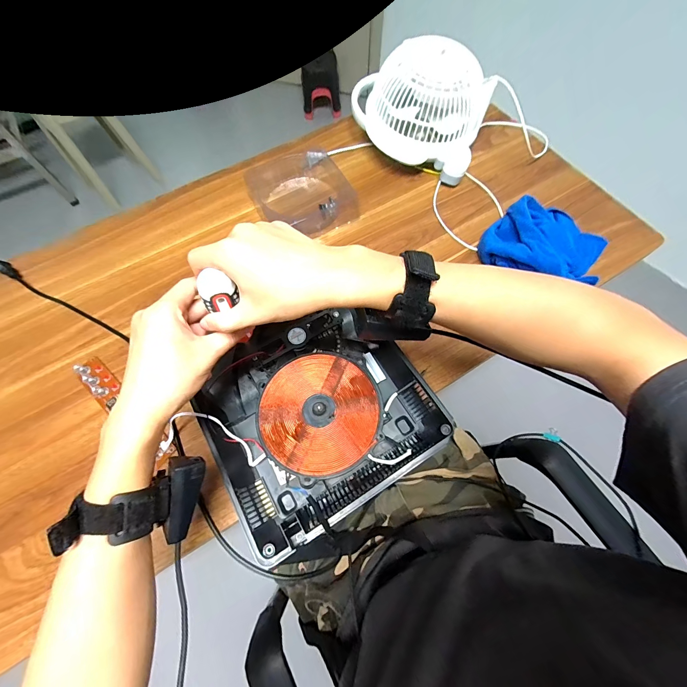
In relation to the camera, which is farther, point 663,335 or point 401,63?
point 401,63

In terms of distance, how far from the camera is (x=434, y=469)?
567 millimetres

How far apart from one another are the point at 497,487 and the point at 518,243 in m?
0.407

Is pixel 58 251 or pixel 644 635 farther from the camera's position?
pixel 58 251

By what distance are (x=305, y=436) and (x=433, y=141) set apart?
0.585 metres

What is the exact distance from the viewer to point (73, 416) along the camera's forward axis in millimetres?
474

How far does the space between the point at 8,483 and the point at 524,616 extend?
2.040 feet

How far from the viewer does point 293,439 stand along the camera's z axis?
395mm

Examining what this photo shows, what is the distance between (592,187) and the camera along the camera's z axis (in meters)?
0.623

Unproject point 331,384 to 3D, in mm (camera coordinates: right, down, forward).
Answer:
(-16, 54, 422)

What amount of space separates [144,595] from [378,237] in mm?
568

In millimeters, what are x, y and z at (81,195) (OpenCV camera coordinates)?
(-1376, -780, 1688)

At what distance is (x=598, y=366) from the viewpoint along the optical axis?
24.7 cm

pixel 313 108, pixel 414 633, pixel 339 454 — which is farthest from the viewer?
pixel 313 108

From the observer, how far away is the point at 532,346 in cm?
25.9

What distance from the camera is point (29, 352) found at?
0.514 metres

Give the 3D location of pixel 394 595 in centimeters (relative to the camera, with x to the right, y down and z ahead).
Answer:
(5.9, 29.4, 37.3)

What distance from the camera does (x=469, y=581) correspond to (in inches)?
13.30

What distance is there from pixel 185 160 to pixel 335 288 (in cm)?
245.4

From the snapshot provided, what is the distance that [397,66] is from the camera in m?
0.582

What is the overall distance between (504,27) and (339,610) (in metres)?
0.960

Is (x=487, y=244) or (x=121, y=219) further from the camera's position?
(x=121, y=219)

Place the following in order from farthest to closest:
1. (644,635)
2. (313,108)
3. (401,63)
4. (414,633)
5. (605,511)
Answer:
(313,108) > (401,63) > (605,511) > (414,633) > (644,635)
